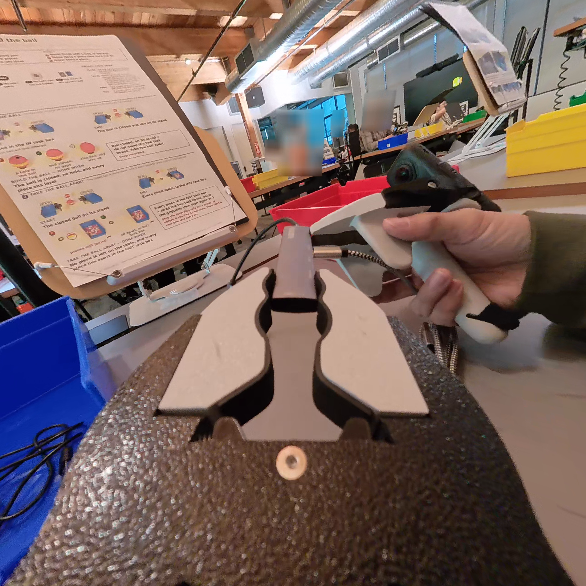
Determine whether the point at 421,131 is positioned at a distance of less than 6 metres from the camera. yes
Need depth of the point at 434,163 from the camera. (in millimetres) 239 millimetres, roughly.
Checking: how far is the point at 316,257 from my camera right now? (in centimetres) I'd estimate 18.1 centimetres.
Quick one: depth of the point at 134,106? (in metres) It's 0.438 metres away.
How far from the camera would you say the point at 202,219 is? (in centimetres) Around 43.5 centimetres.
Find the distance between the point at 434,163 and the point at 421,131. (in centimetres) About 380.1 centimetres.
